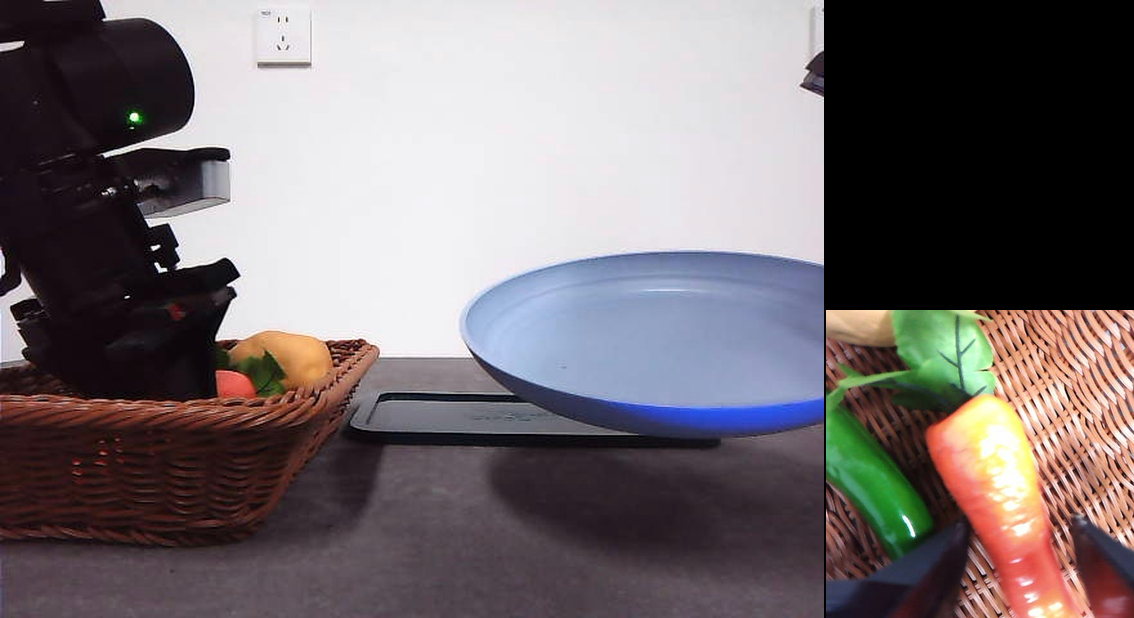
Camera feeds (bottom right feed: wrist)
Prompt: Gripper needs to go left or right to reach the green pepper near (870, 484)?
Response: Going by the photo, left.

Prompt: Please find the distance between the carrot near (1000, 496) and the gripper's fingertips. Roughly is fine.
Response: It's 2 cm.

